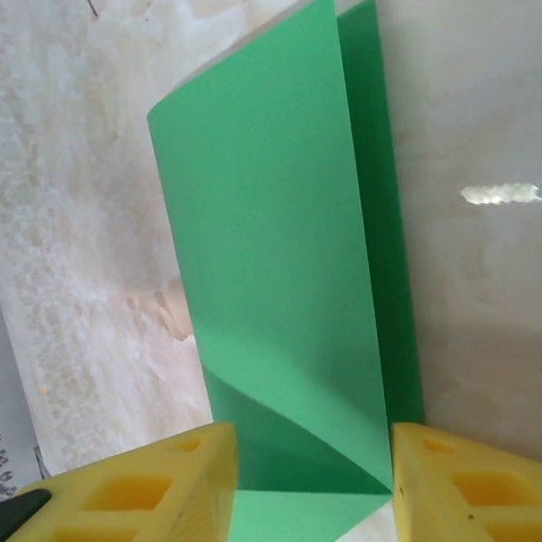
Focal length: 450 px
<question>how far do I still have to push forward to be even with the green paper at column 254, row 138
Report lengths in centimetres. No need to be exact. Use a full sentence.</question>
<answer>Along the gripper's pointing direction, the green paper at column 254, row 138 lies ahead of the fingertips by 5 centimetres.</answer>
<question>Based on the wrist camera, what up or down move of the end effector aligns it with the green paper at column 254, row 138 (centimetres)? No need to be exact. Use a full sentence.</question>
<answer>In gripper coordinates, the vertical delta from the gripper's pointing axis to the green paper at column 254, row 138 is 6 centimetres up.</answer>
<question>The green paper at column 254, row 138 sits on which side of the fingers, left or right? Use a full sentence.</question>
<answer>With respect to the fingers, the green paper at column 254, row 138 is located on the left.</answer>
